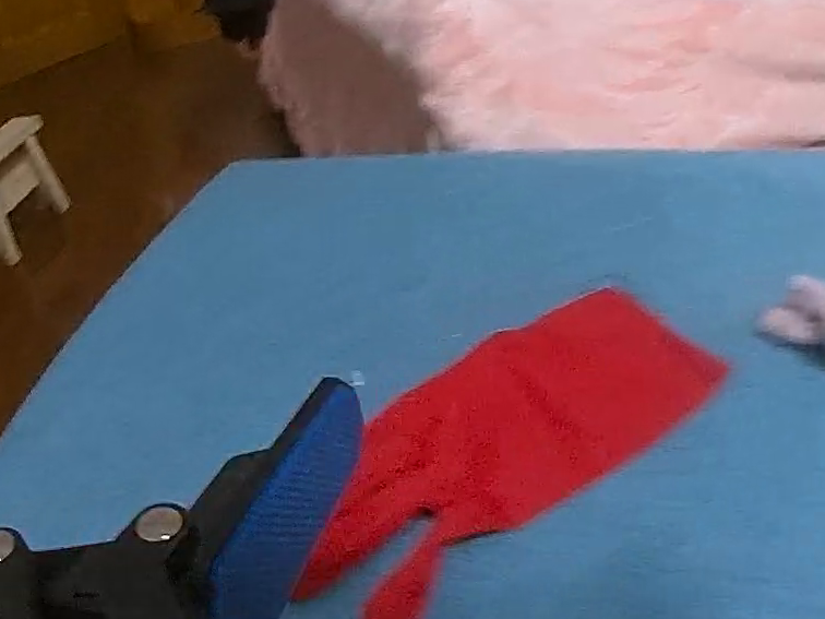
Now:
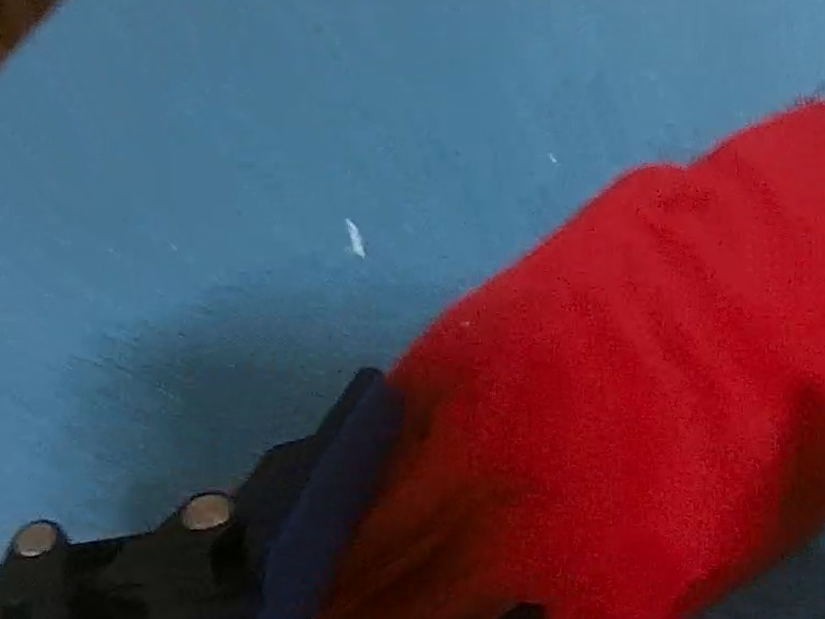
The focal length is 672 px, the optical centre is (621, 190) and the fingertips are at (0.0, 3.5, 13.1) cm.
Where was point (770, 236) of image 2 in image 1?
[557, 360]
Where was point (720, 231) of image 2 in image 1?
[536, 359]
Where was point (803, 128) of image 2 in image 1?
[589, 304]
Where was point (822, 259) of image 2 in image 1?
[593, 370]
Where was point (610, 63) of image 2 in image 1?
[485, 276]
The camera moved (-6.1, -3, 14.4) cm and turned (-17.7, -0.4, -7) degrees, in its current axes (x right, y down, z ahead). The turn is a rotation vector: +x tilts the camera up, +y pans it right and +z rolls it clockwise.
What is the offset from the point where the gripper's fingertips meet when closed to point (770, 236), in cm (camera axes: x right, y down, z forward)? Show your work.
Match in image 1: (557, 360)
Lens distortion: small
Corrected for the turn = (557, 360) rotated by (17.7, 0.4, 7) degrees = (556, 141)
Parallax in x = 556 - 770 = -214 px
Pixels from centre = 556 - 621 = -65 px
Depth = (focal length * move right - pixels from centre * move ahead) / parallax = (672 * (-6.1) - (-65) * 14.4) / (-214) = (-4099.2 - (-936)) / (-214) = -3163.2 / (-214) = 14.8 cm
Right of the camera = (x - centre x) * depth / focal length = (770 - 621) * 14.8 / 672 = 3.3 cm
Down from the camera = (y - centre y) * depth / focal length = (236 - 190) * 14.8 / 672 = 1.0 cm
Offset = (right, down, depth) - fingertips = (3.3, 1.0, 14.8) - (0.0, 3.5, 13.1) = (3.3, -2.5, 1.7) cm
Is that point where the fingertips would close? no
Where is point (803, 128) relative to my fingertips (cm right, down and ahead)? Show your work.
Match in image 1: (589, 304)
Lens distortion: small
Corrected for the turn = (589, 304) rotated by (17.7, 0.4, 7) degrees = (593, 91)
Parallax in x = 593 - 803 = -210 px
Pixels from centre = 593 - 621 = -28 px
Depth = (focal length * move right - pixels from centre * move ahead) / parallax = (672 * (-6.1) - (-28) * 14.4) / (-210) = (-4099.2 - (-403.2)) / (-210) = -3696 / (-210) = 17.6 cm
Right of the camera ~ 4.9 cm
Down from the camera ~ -1.7 cm
Offset = (right, down, depth) - fingertips = (4.9, -1.7, 17.6) - (0.0, 3.5, 13.1) = (4.9, -5.2, 4.5) cm
Is that point where the fingertips would close? no
